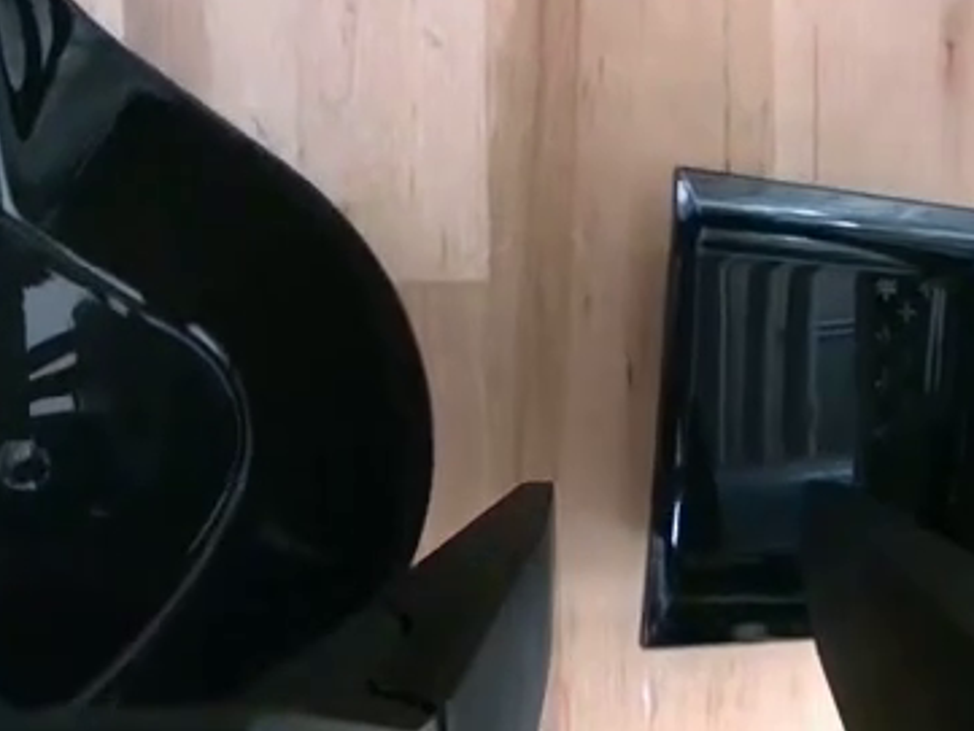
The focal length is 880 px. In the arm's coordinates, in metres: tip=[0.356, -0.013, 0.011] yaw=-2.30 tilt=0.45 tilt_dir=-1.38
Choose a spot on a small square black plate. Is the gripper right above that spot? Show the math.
Small square black plate: at (856, 300)
Where the gripper would land: (655, 496)
Gap right in the picture ≈ 0.029 m
Gap up in the picture ≈ 0.027 m
Picture right, in the arm's axes = (cos(yaw), sin(yaw)) = (cos(-2.30), sin(-2.30)) = (-0.666, -0.746)
Picture up, in the arm's axes = (-sin(yaw), cos(yaw)) = (0.746, -0.666)
Move = gap right × picture right + gap up × picture up = 0.029 × (-0.666, -0.746) + 0.027 × (0.746, -0.666) = (0.001, -0.040) m
New position = tip + move = (0.356, -0.013) + (0.001, -0.040) = (0.357, -0.053) m
Distance to move = √(0.001² + (-0.040)²) = 0.040 m
Lined up (within 0.02 m)? 0.040 ≥ 0.02, so no
